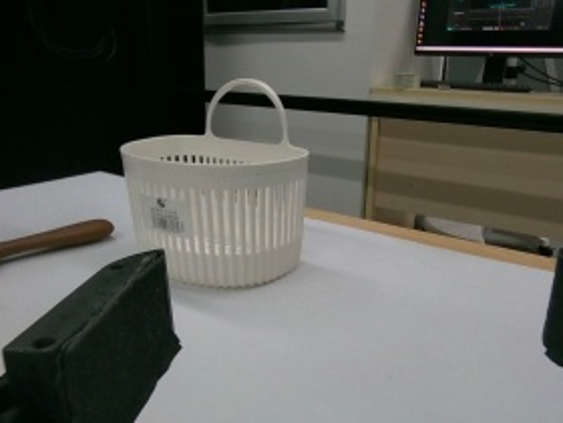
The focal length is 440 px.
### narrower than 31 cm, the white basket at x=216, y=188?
Yep.

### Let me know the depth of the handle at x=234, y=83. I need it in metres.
About 0.389 m.

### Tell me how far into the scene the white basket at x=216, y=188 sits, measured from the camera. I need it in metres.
About 0.310 m.

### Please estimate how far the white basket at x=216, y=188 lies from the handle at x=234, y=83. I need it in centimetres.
About 13.0 cm.

